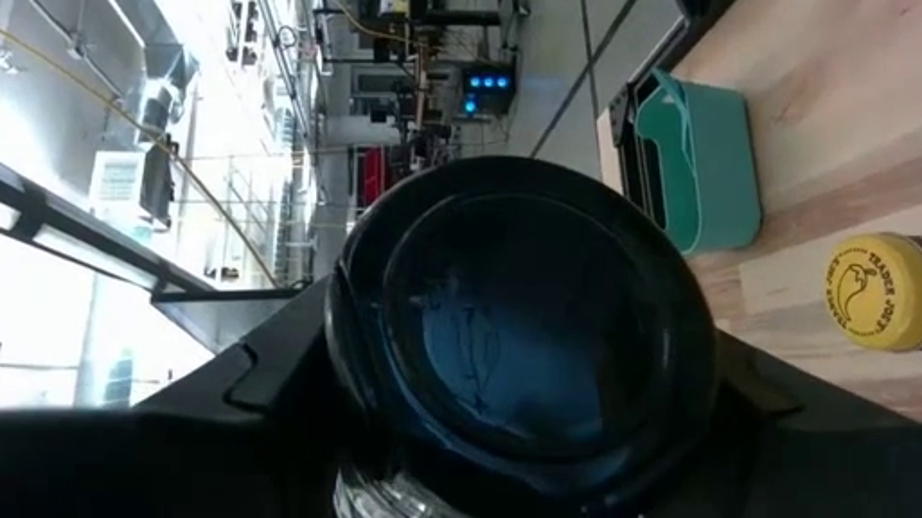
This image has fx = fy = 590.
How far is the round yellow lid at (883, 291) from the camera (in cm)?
23.8
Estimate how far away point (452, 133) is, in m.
4.813
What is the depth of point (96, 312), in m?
3.268
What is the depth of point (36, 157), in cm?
300.3
